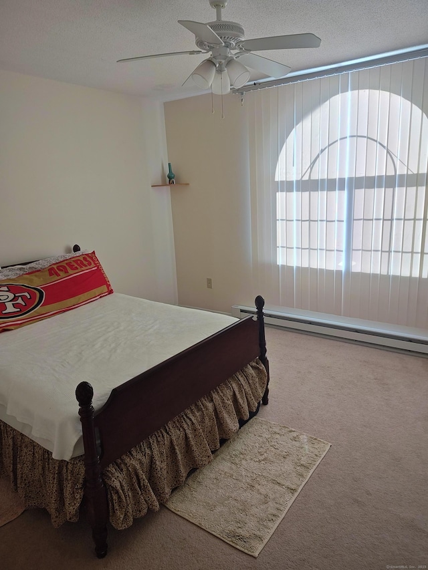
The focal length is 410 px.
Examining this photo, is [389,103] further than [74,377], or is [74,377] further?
[389,103]

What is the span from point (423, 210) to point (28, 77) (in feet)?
10.8

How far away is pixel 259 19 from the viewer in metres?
2.32

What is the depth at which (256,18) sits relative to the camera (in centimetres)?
231

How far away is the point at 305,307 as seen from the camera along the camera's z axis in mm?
3959

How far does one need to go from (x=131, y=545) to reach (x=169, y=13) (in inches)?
104

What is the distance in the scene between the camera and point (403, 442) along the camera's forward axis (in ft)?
7.71

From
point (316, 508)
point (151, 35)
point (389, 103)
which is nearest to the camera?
point (316, 508)

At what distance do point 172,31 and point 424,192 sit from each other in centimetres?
217

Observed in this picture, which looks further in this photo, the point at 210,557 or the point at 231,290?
the point at 231,290

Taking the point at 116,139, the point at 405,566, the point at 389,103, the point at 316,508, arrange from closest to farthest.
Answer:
the point at 405,566
the point at 316,508
the point at 389,103
the point at 116,139

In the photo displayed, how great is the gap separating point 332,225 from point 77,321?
7.50 ft

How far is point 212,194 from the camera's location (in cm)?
431

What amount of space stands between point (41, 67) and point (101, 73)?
0.45 m

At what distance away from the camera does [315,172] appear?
361 centimetres

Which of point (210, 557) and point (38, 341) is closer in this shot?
point (210, 557)

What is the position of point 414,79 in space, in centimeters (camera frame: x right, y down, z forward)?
(148, -153, 302)

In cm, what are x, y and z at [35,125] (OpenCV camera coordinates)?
(-146, -131, 333)

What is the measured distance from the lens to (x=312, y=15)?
2.29 metres

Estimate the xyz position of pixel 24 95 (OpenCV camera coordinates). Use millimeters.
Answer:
(-1497, -1495, 3217)

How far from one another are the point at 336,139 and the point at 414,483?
104 inches

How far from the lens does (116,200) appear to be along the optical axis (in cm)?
407

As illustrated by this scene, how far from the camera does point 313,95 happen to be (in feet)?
11.4
